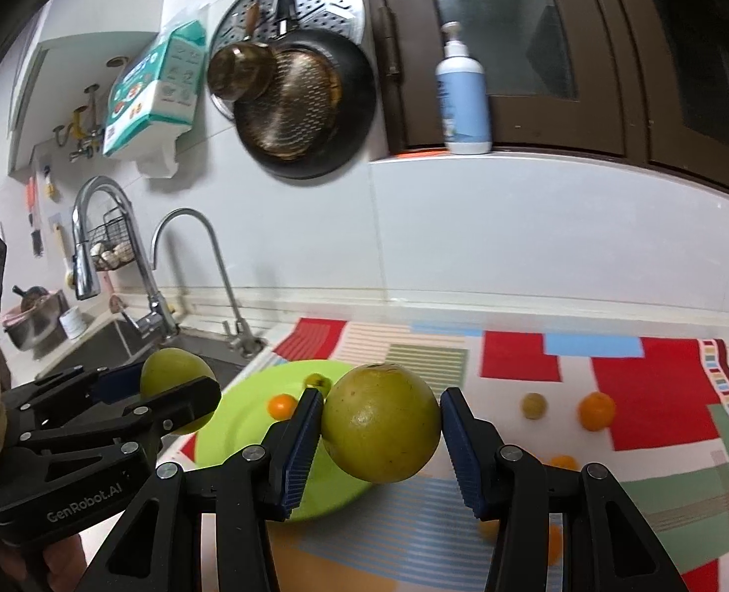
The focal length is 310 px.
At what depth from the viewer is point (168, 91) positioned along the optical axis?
0.337 metres

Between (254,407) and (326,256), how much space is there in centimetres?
24.9

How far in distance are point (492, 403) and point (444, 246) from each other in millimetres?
212

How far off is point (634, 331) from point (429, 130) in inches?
16.52

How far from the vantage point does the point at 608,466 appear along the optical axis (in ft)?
0.598

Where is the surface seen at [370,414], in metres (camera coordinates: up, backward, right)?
(-0.039, -0.096, 0.002)

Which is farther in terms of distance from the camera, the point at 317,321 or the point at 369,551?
the point at 317,321

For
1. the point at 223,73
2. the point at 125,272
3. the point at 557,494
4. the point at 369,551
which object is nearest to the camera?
the point at 557,494

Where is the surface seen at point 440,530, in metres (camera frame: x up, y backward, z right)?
(-0.182, -0.181, 0.057)

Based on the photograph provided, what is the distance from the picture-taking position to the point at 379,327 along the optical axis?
45.6 cm

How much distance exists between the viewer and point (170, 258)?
24.88 inches

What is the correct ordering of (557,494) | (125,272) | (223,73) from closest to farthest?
(557,494) → (223,73) → (125,272)

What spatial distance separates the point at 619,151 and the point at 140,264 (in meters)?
0.885

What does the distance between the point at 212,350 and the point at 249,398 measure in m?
0.231

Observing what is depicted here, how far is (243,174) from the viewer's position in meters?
0.456

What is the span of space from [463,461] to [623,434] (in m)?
0.286

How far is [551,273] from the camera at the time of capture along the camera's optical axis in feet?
1.160

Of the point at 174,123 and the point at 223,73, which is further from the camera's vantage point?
the point at 174,123

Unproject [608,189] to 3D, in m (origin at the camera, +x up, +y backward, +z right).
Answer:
(0.139, -0.274, 0.300)

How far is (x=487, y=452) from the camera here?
71mm

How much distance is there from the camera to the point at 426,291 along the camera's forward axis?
1.433 feet

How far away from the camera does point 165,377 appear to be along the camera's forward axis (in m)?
0.134

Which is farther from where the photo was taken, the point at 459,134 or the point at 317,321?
the point at 317,321
